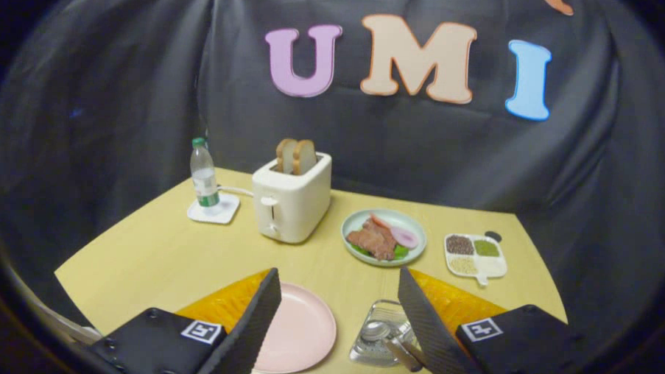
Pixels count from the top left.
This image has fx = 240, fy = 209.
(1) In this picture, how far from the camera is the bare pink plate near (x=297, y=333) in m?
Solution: 0.317
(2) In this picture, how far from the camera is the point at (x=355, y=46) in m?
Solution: 0.625
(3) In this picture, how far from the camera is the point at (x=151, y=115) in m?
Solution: 0.745
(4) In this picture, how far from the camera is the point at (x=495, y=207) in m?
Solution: 0.692
